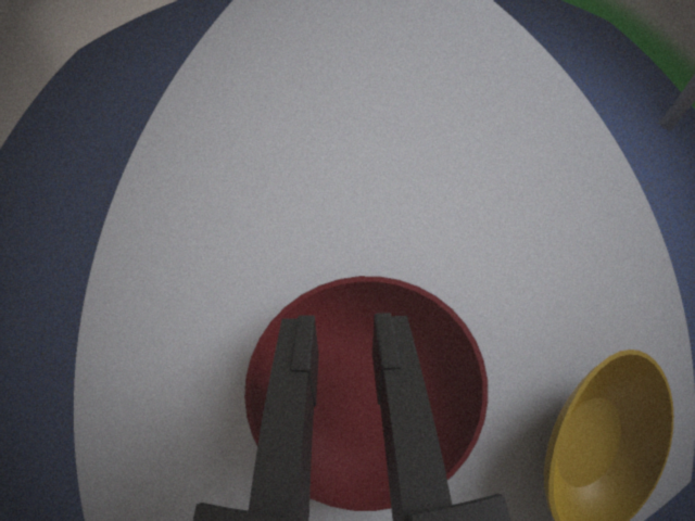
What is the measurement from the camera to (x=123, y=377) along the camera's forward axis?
152 millimetres

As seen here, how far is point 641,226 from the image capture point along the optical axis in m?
0.179

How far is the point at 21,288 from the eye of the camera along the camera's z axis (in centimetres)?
93.5

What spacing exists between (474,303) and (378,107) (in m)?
0.177

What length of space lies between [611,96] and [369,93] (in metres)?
2.451

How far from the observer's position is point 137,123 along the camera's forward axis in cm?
131.2

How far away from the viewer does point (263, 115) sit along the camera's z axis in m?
0.236

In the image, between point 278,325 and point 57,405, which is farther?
point 57,405

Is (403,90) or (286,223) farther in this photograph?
(403,90)

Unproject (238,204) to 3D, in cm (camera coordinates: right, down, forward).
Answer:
(-7.7, -3.9, 19.8)

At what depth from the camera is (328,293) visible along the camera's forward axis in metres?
0.148

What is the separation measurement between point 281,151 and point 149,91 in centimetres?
204.2

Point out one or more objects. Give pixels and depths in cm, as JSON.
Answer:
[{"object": "bowl", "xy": [352, 385], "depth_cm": 14.6}]

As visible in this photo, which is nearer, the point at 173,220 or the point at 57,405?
the point at 173,220

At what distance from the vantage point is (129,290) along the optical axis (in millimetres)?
176

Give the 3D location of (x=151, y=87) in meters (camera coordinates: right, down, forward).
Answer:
(-1.319, -1.166, 1.471)

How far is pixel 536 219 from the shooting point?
18.4 cm

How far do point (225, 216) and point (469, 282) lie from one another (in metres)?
0.167
